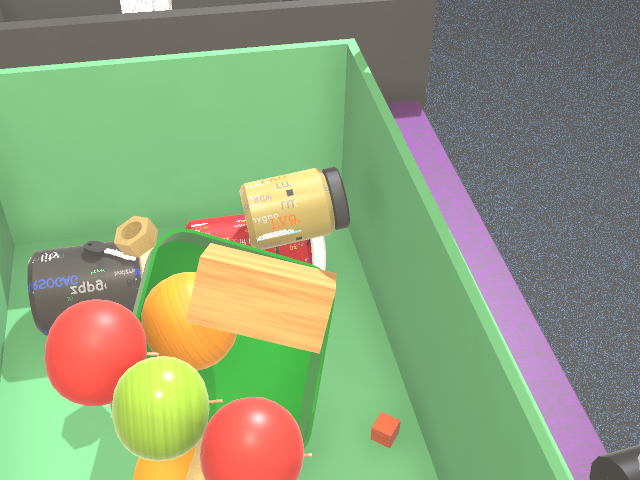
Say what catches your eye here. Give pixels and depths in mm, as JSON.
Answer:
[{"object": "nut", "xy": [136, 236], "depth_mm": 699}, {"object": "key", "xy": [102, 249], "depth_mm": 778}]

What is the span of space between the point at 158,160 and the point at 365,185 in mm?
231

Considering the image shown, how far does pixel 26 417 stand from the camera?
0.741m

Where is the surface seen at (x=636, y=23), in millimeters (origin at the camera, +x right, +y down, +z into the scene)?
(1089, -745, 2763)

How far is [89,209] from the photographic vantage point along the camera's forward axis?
0.903 meters

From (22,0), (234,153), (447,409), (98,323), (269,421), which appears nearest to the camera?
(269,421)

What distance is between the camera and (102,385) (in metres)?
0.585

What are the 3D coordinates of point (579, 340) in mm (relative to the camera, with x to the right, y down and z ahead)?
(545, 211, 1687)

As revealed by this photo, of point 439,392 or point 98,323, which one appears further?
point 439,392

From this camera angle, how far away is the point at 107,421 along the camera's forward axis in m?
0.739

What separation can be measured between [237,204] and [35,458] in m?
0.365

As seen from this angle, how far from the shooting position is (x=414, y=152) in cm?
106.6

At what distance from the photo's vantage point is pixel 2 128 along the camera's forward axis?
814 mm

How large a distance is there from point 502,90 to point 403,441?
1871mm

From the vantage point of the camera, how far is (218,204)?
0.937 meters

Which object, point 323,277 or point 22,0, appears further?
point 22,0

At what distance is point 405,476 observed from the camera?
0.702m

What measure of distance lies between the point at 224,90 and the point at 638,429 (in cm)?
110.9
